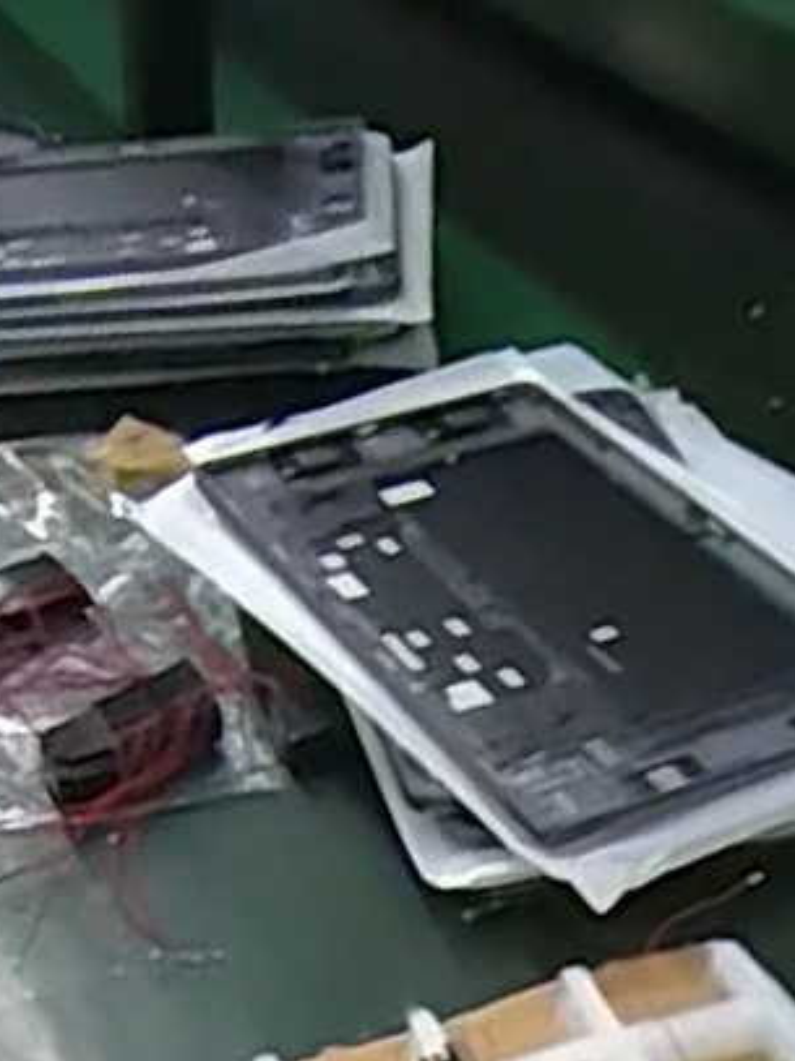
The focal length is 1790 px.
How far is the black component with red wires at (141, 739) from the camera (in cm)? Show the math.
Opposite edges: (48, 793), (219, 705)
Actual size: about 7.1 cm
Size in the image = sqrt((219 - 48)^2 + (793 - 705)^2) = 192 px
Depth = focal length * actual size / size in the image = 1790 * 7.1 / 192 = 66.2 cm
